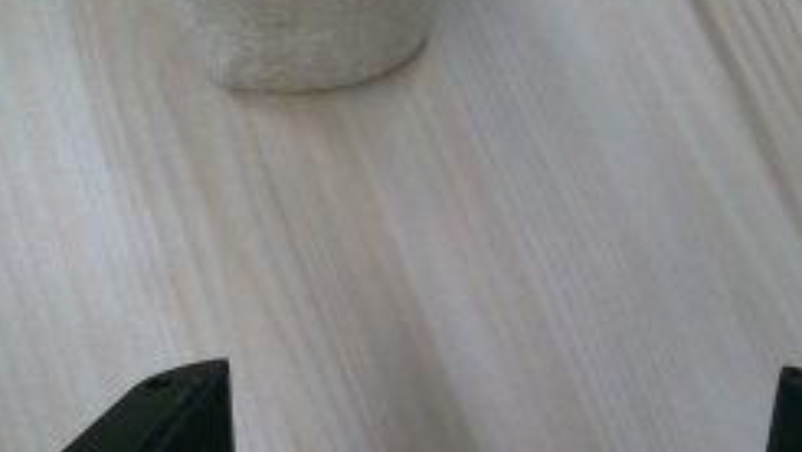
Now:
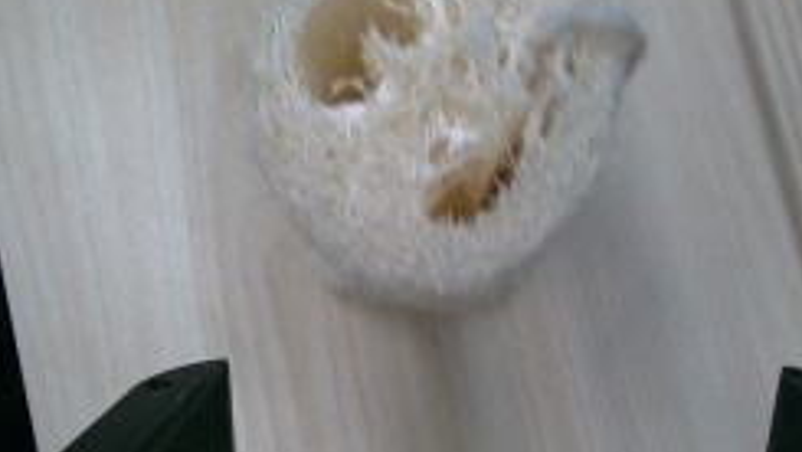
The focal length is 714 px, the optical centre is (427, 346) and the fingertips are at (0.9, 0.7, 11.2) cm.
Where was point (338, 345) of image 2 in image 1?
[243, 146]
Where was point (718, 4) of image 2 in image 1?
out of view
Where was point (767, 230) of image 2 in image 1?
out of view
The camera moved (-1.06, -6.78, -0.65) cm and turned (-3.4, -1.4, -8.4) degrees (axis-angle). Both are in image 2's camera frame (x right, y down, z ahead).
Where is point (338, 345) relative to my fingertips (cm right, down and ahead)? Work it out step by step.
In image 1: (243, 146)
Lens distortion: small
Corrected for the turn = (243, 146) rotated by (3.4, 1.4, 8.4) degrees = (293, 77)
Shift in y = 77 − 345 = -268 px
Pixels from centre = 77 − 346 = -269 px
Depth = (focal length × move down − pixels from centre × move ahead) / shift = (714 × (-6.78) − (-269) × (-0.65)) / (-268) = (-4840.92 − 174.85) / (-268) = -5015.77 / (-268) = 18.7 cm
Right of the camera = (x − centre x) × depth / focal length = (338 − 427) × 18.7 / 714 = -2.3 cm
Down from the camera = (y − centre y) × depth / focal length = (345 − 346) × 18.7 / 714 = 0.0 cm
Offset = (right, down, depth) − fingertips = (-2.3, 0.0, 18.7) − (0.9, 0.7, 11.2) = (-3.2, -0.7, 7.5) cm
Between the fingers? no
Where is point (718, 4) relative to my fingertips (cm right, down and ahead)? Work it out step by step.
In image 1: out of view, so can't triangulate
Estimated depth ≈ 19.5 cm
Right of the camera = (x − centre x) × depth / focal length = (718 − 427) × 19.5 / 714 = 7.9 cm
Down from the camera = (y − centre y) × depth / focal length = (4 − 346) × 19.5 / 714 = -9.3 cm
Offset = (right, down, depth) − fingertips = (7.9, -9.3, 19.5) − (0.9, 0.7, 11.2) = (7.0, -10.0, 8.3) cm
Between the fingers? no
